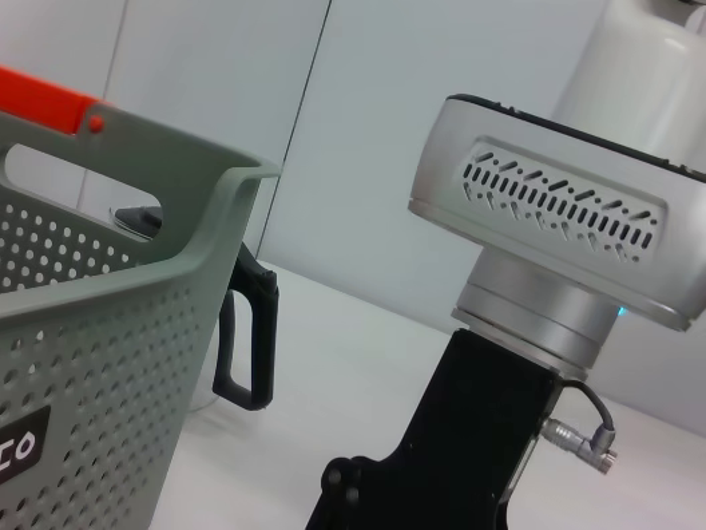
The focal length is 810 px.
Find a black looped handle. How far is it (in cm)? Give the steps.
Position in the image: (253, 281)
Endpoints: (241, 406), (255, 258)
Size in the image = √((255 − 241)² + (406 − 258)²) = 149 px
Physical size ≈ 9.7 cm
Distance = focal length × physical size / size in the image = 810 × 9.7 / 149 = 52.7 cm
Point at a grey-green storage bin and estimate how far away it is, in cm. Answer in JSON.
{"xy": [30, 339], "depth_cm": 23.9}
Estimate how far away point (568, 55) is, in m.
0.835
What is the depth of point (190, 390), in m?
0.373
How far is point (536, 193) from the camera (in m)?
0.303
